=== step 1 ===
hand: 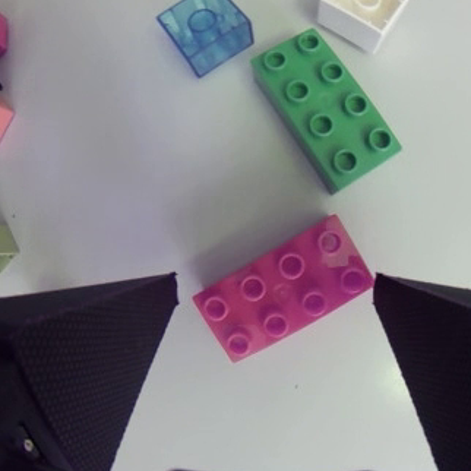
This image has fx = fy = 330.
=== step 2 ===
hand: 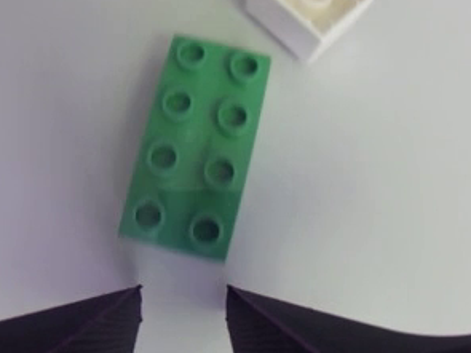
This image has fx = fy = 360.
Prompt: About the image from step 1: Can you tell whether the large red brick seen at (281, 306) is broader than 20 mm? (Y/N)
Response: Y

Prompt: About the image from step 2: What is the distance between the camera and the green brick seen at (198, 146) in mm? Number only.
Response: 100

